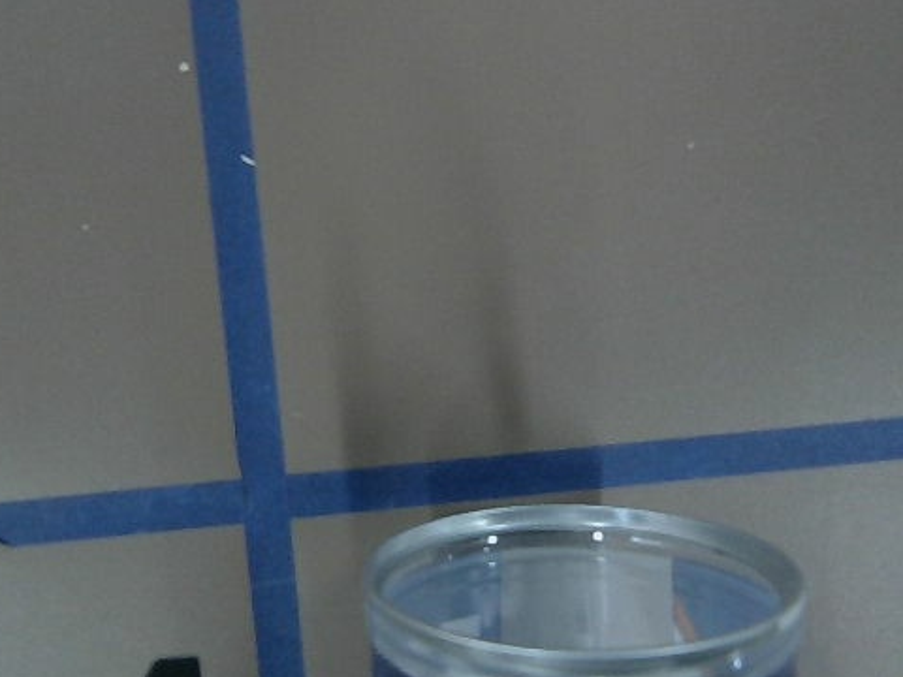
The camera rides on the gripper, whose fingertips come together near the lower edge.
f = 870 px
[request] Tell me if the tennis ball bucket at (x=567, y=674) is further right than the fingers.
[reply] Yes
